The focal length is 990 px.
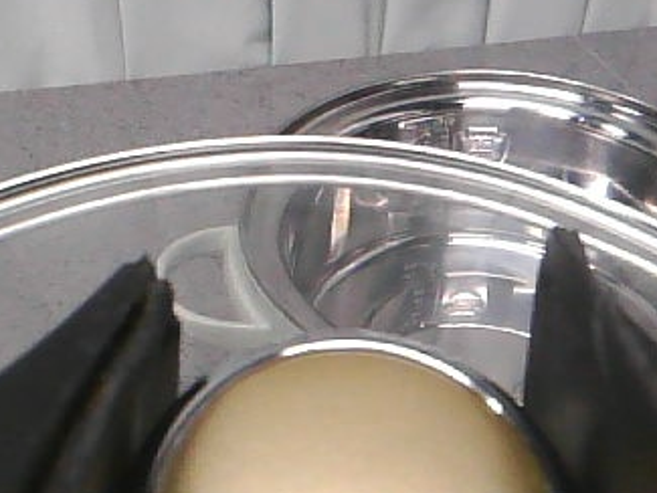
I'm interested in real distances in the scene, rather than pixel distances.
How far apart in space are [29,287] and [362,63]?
13.83 inches

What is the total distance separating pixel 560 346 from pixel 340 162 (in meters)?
0.13

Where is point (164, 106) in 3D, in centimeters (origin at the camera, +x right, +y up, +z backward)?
(-12.4, 10.6, -74.9)

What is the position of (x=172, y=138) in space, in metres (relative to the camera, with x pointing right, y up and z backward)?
(-0.112, 0.078, -0.713)

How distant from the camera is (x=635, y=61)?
0.82 metres

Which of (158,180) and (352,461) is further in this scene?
(158,180)

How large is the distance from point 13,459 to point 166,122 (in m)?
0.67

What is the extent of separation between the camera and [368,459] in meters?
0.10

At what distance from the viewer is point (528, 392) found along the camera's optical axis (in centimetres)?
12.8

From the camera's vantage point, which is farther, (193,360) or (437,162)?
(193,360)

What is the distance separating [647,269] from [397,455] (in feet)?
0.42

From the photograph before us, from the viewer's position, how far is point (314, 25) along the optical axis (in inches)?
30.92

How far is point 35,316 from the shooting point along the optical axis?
55.9 centimetres

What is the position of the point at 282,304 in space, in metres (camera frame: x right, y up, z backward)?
(-0.019, -0.024, -0.423)

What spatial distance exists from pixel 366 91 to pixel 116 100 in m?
0.32

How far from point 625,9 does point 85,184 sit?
74.1 cm

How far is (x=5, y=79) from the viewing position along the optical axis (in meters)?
0.76

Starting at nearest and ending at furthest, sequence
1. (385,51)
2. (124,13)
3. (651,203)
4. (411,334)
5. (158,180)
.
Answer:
(158,180) < (411,334) < (651,203) < (124,13) < (385,51)

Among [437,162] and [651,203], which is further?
[651,203]

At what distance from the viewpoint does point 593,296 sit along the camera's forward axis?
0.11m

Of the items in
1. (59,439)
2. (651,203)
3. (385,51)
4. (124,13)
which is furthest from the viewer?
(385,51)

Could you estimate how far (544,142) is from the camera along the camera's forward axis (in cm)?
50.4

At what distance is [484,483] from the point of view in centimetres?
9.9
